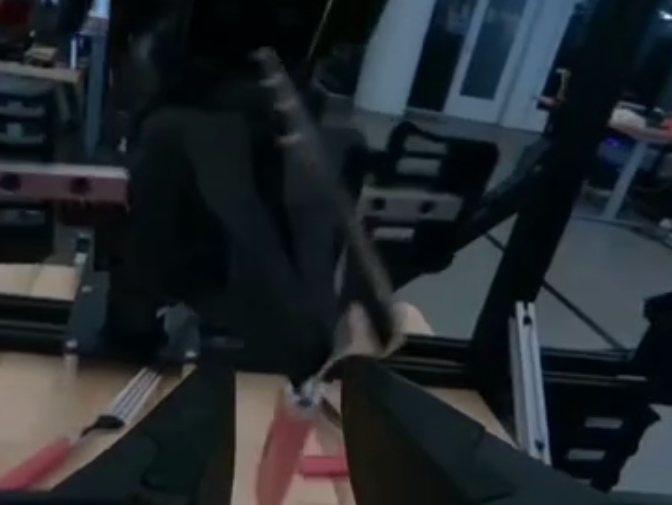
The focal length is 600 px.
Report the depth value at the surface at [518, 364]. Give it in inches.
24
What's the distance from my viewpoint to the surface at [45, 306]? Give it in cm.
56
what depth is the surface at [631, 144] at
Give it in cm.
473
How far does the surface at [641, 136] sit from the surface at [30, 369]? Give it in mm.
4847
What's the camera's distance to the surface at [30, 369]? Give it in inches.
19
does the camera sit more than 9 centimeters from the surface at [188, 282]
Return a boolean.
true
